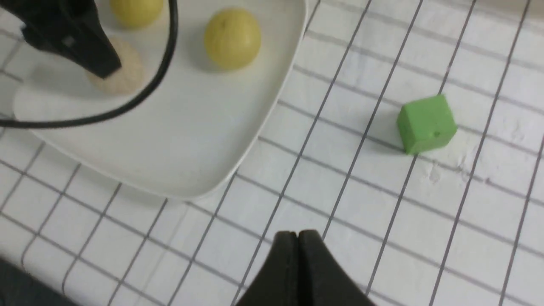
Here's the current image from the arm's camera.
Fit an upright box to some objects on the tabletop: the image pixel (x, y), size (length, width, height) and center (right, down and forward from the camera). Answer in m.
- green cube: [429, 123], [0.039, 0.039, 0.038], [0.133, -0.021, 0.337] m

